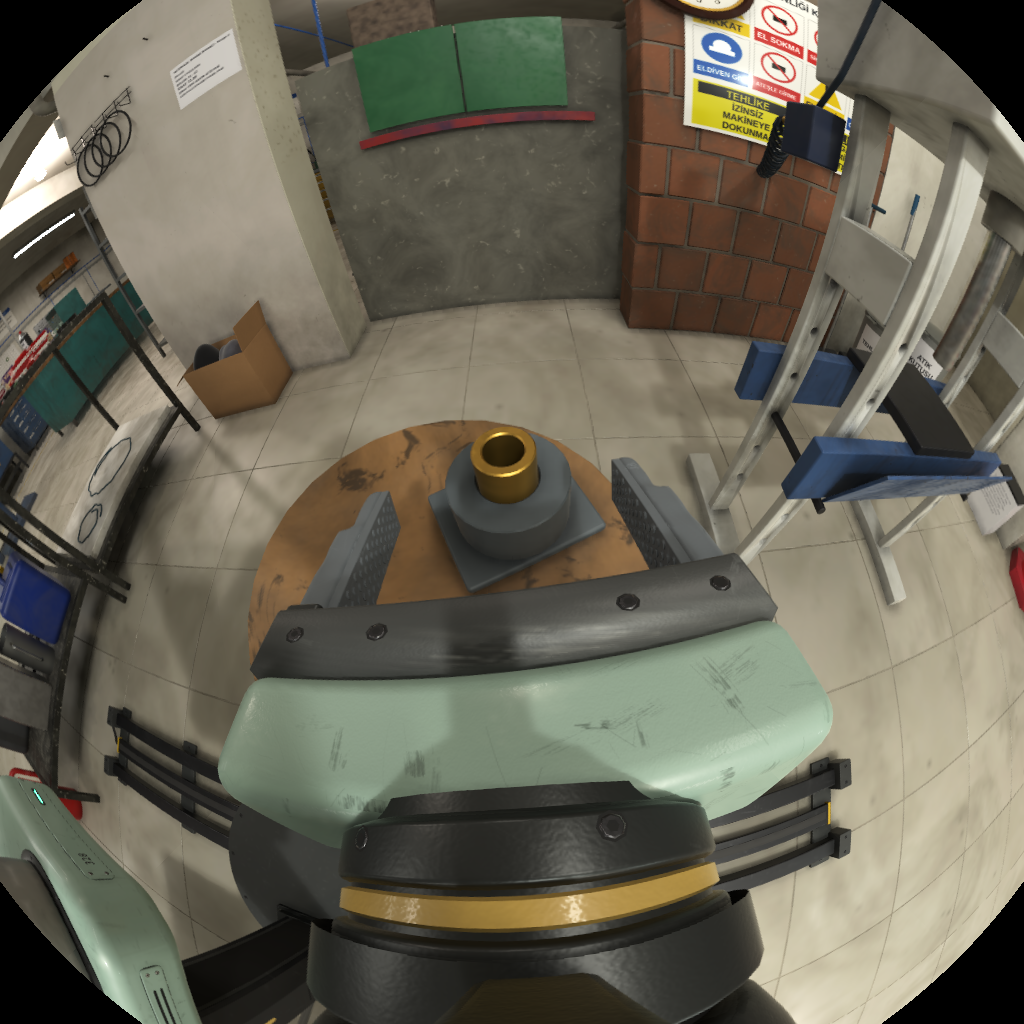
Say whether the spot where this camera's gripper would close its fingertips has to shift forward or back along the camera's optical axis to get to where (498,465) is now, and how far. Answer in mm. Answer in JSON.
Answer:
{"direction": "forward", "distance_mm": 93}

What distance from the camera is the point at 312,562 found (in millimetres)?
281

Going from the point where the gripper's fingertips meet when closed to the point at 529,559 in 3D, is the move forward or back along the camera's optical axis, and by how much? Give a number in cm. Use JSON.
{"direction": "forward", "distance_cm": 9.6}

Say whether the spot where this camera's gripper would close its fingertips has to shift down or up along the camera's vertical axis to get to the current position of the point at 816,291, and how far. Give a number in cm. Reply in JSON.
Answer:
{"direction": "up", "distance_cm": 32.6}

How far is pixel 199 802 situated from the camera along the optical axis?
56.3 cm

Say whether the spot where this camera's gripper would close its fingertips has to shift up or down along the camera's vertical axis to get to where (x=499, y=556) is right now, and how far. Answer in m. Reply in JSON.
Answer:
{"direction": "down", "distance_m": 0.038}

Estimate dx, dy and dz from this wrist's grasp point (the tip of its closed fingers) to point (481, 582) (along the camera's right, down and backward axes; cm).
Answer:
(-1.6, 5.5, -9.0)

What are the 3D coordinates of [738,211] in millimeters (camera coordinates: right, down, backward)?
(831, -1103, -909)

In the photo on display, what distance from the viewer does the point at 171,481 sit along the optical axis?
1249 millimetres

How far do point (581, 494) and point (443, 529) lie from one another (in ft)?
0.35

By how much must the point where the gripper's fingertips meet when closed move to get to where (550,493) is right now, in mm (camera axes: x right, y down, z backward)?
(28, -4, -75)

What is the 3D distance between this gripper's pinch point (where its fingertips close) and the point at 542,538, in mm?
88

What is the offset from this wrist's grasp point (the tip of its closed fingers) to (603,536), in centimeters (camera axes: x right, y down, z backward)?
(7.1, 2.6, -10.8)

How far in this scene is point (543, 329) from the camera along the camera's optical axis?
146.1cm

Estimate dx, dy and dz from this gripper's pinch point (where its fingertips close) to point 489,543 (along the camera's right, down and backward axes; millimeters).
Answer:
(-10, 28, -79)

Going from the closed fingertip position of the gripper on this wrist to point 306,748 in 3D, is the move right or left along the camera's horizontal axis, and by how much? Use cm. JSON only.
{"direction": "left", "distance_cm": 2.9}

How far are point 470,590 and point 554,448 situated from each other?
0.11 metres

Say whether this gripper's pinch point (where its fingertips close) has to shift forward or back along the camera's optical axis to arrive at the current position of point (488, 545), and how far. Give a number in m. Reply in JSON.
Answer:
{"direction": "forward", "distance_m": 0.083}

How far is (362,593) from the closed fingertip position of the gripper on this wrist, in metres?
0.07

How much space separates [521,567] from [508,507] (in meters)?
0.05
